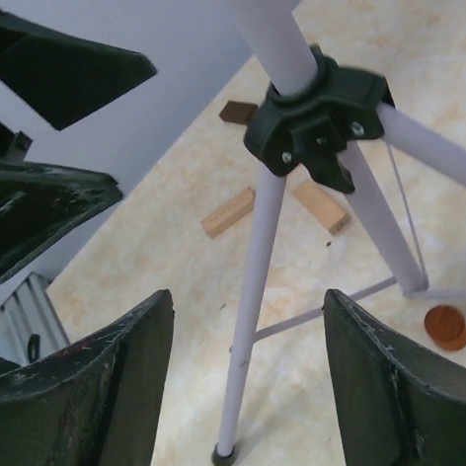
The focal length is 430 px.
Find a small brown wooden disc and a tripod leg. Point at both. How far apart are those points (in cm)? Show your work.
Small brown wooden disc: at (446, 328), depth ≈ 31.6 cm
Tripod leg: at (272, 185), depth ≈ 19.1 cm
Gap in the image plane ≈ 16.1 cm
Depth gap = 31.6 − 19.1 = 12.5 cm
Straight-line distance = √(gap in the image plane² + depth gap²) = √(16.1² + 12.5²) = 20.4 cm
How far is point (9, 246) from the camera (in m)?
0.18
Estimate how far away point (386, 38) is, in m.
0.55
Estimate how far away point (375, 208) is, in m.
0.23
